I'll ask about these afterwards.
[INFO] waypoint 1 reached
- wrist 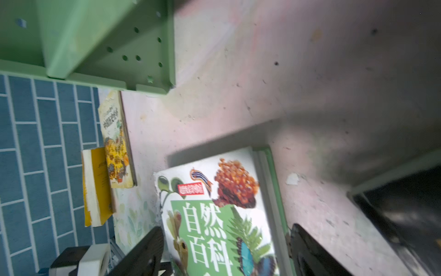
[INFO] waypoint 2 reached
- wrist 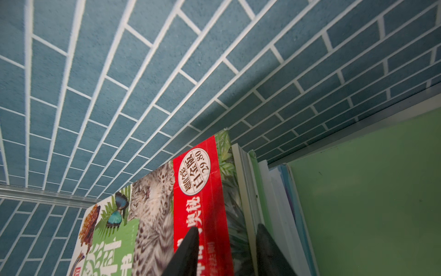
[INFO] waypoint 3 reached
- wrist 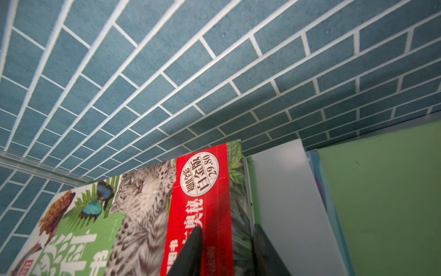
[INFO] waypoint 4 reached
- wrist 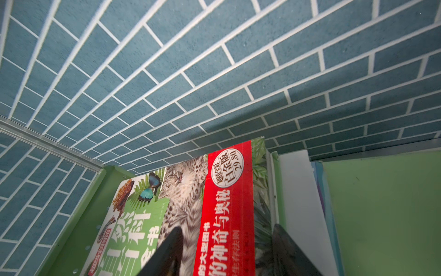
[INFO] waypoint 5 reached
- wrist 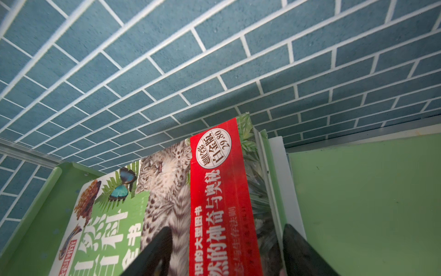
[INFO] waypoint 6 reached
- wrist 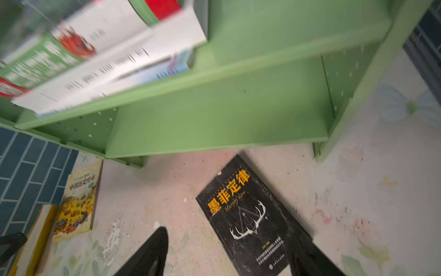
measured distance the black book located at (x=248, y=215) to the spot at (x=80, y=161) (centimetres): 72.9
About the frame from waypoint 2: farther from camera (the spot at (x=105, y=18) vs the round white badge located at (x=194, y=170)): spot at (x=105, y=18)
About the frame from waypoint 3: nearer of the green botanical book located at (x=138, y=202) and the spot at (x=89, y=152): green botanical book located at (x=138, y=202)
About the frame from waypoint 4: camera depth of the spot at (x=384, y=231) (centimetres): 11.8
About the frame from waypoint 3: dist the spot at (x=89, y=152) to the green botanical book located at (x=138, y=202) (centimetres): 48.5
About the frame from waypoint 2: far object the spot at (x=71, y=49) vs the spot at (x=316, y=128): spot at (x=316, y=128)
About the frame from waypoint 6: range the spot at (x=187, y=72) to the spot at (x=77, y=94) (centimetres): 15.8
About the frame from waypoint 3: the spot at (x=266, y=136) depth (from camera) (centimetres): 40.5
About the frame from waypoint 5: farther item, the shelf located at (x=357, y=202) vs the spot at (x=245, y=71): spot at (x=245, y=71)
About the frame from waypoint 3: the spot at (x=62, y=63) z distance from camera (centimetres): 26.5
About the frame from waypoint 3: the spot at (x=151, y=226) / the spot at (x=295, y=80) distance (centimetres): 29.9
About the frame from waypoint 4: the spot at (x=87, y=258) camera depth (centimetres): 25.2
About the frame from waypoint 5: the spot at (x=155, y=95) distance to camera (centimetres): 33.3
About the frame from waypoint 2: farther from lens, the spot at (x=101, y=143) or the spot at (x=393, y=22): spot at (x=101, y=143)
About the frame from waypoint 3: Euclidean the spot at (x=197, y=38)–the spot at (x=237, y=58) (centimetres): 6.9
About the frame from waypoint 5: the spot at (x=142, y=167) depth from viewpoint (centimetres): 17.4
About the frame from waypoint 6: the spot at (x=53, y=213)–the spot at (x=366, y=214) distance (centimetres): 91.5
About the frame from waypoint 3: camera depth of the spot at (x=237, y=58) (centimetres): 25.5
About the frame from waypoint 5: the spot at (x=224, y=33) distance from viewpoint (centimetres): 23.6
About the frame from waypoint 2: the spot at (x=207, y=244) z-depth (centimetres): 10.0
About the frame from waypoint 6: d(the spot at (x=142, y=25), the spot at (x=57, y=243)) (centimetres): 74.8
